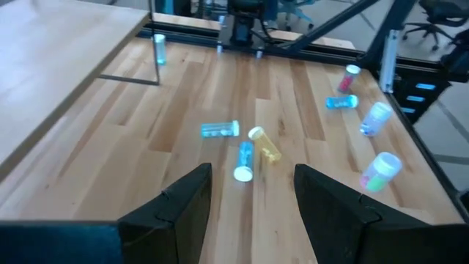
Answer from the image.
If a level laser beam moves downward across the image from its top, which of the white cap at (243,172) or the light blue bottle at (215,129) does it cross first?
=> The light blue bottle
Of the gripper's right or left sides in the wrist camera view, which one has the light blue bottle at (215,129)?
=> Left
